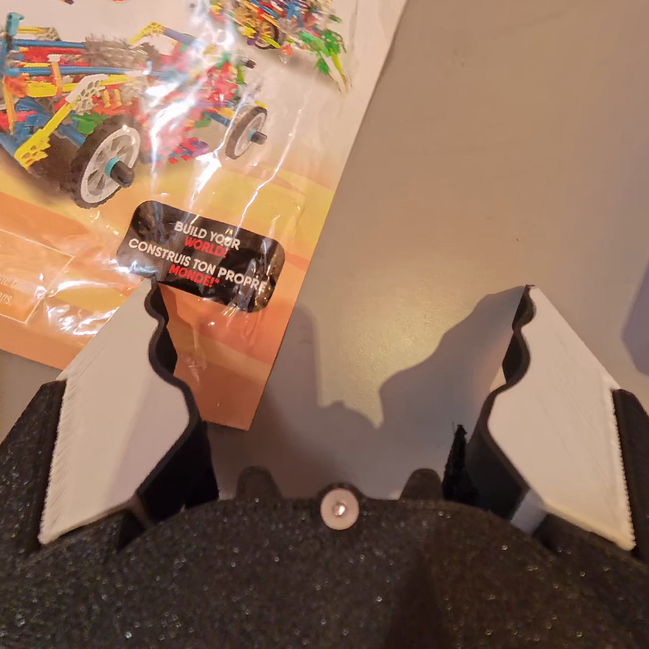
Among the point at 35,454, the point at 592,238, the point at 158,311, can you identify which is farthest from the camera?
the point at 592,238

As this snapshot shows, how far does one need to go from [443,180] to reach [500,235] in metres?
0.037

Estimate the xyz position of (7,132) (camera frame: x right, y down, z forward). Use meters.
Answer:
(-0.146, -0.090, 0.153)

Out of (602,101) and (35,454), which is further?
(602,101)

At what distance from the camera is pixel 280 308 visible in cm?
14.7

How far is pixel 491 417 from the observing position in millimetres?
70

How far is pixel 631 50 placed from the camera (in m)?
0.142

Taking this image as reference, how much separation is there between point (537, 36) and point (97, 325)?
251mm

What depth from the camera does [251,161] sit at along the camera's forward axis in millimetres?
147

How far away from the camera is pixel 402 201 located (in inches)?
5.72

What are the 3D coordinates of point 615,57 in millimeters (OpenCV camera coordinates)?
(144, -131, 142)

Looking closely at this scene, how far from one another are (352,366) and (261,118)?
12.3 centimetres

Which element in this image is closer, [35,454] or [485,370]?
[35,454]

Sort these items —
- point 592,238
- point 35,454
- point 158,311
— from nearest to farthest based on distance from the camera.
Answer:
point 35,454 → point 158,311 → point 592,238

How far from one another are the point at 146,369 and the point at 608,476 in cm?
10.2

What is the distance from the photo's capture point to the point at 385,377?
0.142 metres

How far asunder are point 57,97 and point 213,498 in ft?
0.643

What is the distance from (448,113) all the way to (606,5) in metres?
0.100

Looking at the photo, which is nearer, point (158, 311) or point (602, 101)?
point (158, 311)

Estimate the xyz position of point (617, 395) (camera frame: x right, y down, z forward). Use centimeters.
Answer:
(6.9, 1.7, 7.3)

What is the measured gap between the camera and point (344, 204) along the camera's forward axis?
14.7 cm

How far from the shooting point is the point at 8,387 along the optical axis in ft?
0.498

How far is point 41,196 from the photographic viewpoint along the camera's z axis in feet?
0.509
